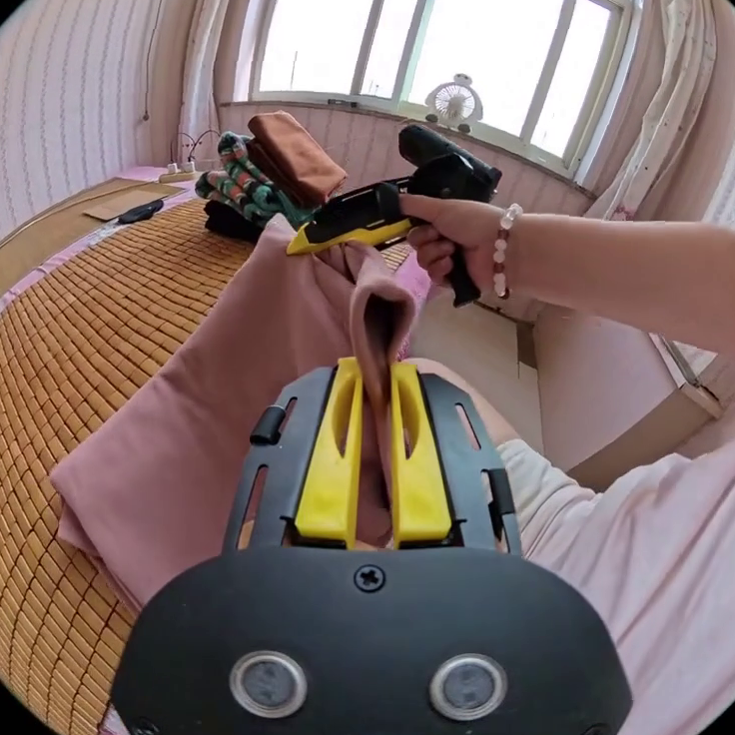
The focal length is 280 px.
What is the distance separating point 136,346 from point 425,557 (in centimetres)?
45.0

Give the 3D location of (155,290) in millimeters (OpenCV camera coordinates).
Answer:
(-383, -134, 410)

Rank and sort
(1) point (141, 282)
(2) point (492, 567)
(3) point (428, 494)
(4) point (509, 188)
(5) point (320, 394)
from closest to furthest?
(2) point (492, 567), (3) point (428, 494), (5) point (320, 394), (1) point (141, 282), (4) point (509, 188)

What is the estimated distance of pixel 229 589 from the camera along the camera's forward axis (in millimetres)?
42

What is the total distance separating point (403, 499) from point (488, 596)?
32 millimetres

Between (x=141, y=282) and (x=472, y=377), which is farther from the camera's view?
(x=472, y=377)

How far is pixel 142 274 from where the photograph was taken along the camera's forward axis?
17.08 inches

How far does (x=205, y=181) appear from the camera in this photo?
0.493 meters

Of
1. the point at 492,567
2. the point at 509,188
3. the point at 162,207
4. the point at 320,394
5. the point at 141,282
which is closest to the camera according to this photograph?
the point at 492,567

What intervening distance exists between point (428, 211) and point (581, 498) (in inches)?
10.51

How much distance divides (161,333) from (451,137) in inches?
47.95

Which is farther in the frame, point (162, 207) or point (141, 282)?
point (162, 207)

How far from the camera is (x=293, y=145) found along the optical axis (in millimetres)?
491

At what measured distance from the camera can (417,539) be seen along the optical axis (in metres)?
0.060

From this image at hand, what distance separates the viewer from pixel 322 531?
0.200ft

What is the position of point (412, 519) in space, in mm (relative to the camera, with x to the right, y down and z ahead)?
(11, 38, 63)

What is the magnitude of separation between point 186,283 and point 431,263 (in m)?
0.443

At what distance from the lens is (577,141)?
28.59 inches

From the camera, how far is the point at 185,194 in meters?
0.744

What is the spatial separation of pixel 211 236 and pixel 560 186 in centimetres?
126.5

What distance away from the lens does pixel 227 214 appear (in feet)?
1.726

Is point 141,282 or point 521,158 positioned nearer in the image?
point 141,282

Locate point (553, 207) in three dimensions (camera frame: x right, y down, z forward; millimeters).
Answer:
(775, -670, 893)
